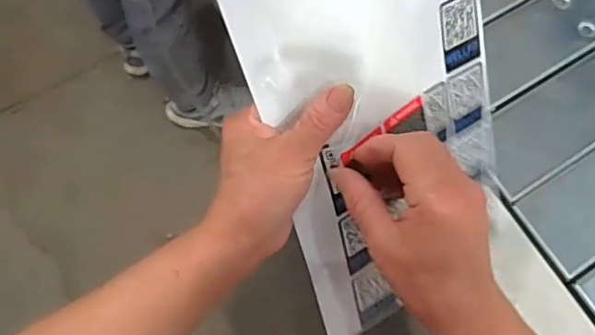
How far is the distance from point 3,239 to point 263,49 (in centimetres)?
130.9

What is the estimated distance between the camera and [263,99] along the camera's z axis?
1.027ft

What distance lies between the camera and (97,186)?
1420 millimetres

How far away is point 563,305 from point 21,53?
141.1 cm

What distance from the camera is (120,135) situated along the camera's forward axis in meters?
1.435

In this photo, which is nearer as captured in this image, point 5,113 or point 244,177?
point 244,177

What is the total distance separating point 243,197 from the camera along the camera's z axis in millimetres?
303

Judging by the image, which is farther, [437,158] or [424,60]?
[424,60]

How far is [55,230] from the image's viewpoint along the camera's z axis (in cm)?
140.0

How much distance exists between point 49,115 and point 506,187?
4.020ft

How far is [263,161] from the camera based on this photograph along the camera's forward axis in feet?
0.995

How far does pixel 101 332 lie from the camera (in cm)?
30.5

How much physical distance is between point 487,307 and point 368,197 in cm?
8.5

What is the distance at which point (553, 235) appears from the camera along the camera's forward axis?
605 millimetres

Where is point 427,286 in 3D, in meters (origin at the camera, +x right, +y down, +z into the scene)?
(0.069, 0.062, 0.287)

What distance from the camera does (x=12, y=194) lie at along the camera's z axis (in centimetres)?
140.8

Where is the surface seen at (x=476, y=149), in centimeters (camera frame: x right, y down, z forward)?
(13.8, -1.4, 41.3)

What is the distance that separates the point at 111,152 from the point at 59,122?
0.159 metres

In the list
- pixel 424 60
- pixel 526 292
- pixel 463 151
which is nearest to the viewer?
pixel 424 60

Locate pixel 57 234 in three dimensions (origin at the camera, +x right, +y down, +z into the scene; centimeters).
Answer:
(-59.9, 16.5, 139.8)

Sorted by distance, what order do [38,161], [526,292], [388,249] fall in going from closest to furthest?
[388,249], [526,292], [38,161]

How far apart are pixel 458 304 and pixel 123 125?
50.68 inches

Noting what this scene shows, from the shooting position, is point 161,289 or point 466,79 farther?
point 466,79
